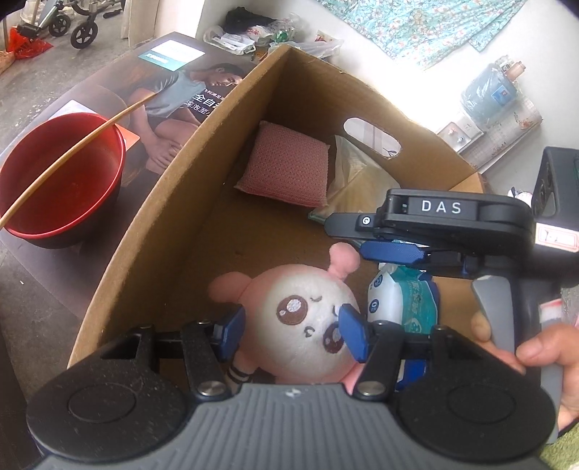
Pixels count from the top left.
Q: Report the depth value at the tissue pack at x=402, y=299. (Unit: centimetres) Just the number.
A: 23.0
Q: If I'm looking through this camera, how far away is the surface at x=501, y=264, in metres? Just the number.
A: 0.122
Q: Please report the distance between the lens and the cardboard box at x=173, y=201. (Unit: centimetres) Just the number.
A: 12.4
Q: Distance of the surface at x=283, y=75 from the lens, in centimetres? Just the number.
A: 25.5
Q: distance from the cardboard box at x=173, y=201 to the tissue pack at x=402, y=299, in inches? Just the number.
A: 8.1
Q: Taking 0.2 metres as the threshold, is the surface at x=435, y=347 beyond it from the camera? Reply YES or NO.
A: NO
